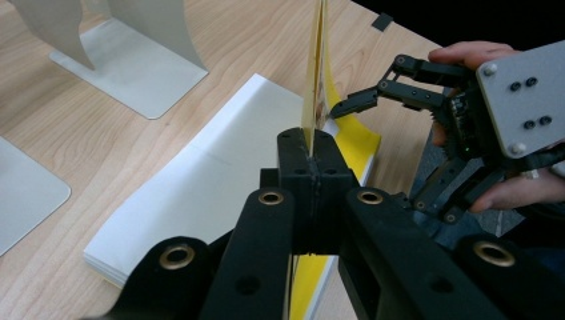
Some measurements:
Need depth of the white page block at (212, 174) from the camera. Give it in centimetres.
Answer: 25.6 centimetres
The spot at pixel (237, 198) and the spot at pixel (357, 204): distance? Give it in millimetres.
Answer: 184 millimetres
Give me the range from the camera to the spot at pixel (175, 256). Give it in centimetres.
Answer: 6.3 centimetres
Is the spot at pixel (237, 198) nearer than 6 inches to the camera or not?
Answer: no
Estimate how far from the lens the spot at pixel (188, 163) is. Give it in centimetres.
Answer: 25.6 centimetres
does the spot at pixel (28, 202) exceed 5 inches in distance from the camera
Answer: yes
